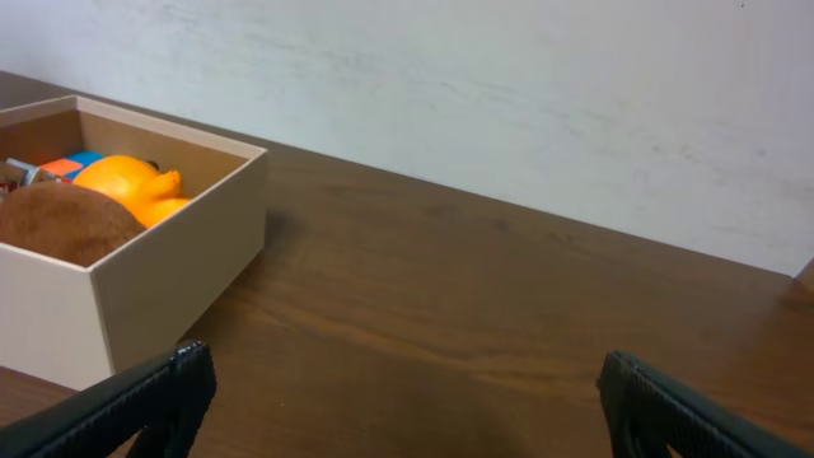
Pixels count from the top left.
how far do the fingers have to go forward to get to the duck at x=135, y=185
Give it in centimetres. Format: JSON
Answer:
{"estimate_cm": 23}
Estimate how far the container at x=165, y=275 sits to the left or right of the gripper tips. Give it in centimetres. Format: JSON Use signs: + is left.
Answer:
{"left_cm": 15}
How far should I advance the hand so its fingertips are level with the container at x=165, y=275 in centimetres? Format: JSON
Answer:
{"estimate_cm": 15}
